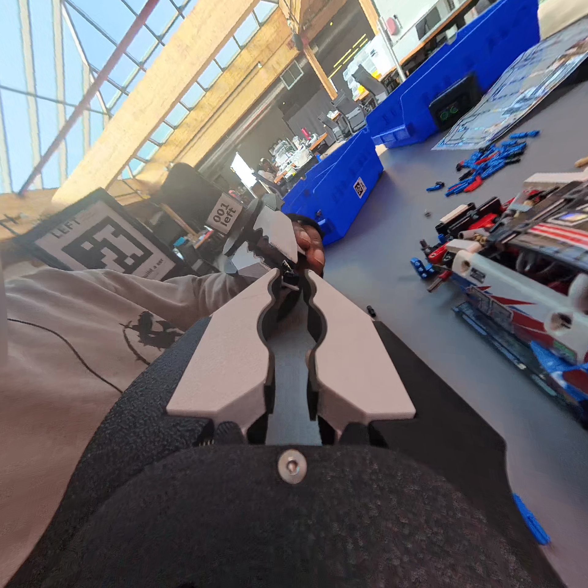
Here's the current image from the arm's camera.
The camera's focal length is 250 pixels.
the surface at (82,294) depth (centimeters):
33
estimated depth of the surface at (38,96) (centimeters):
416
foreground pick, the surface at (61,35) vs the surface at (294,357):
surface at (294,357)
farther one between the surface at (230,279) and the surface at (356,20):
surface at (356,20)
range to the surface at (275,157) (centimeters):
489
